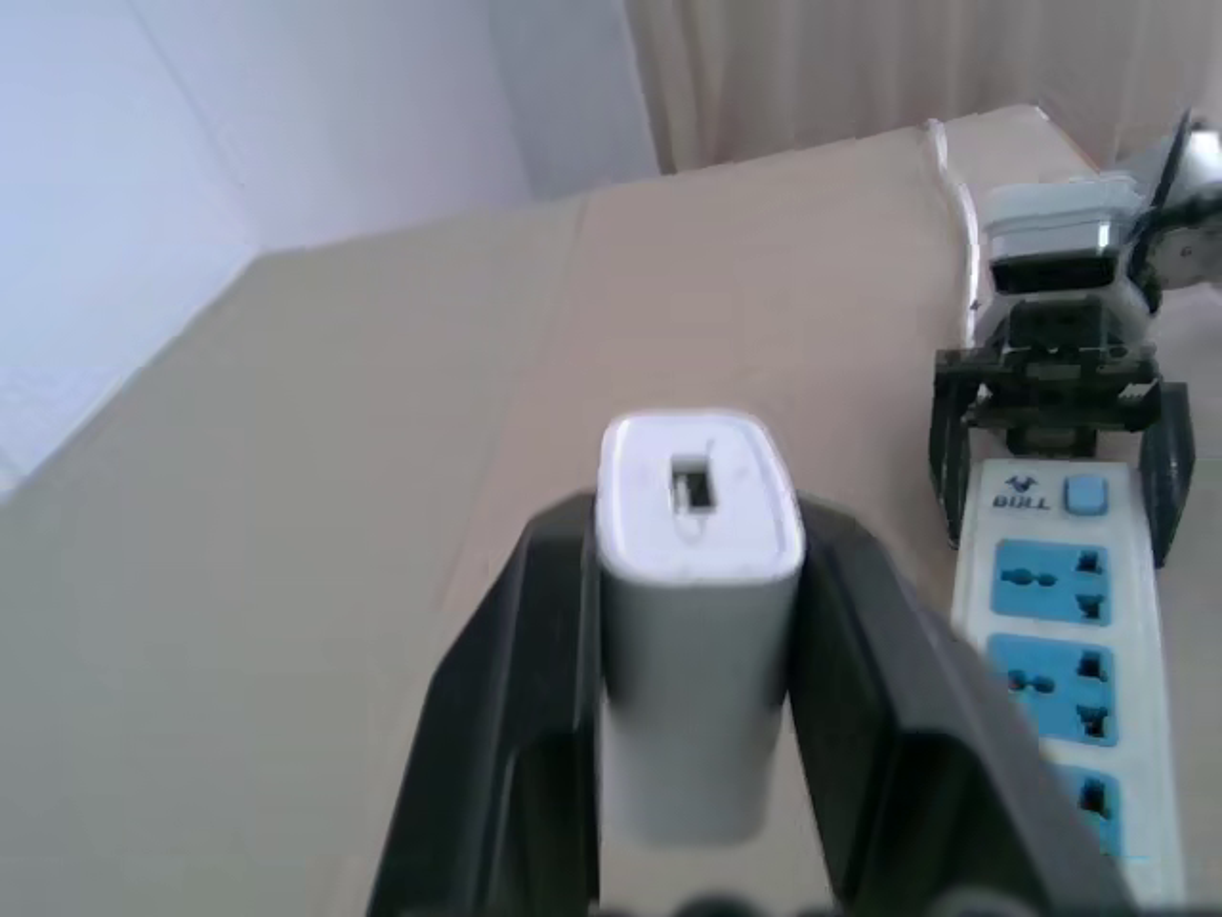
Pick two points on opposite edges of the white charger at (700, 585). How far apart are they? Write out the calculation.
Actual size ≈ 5.6 cm
Edges: (700, 411), (700, 845)
Size in the image = 845 − 411 = 434 px
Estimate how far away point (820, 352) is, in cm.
43.5
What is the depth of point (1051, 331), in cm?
28.9
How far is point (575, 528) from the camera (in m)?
0.083
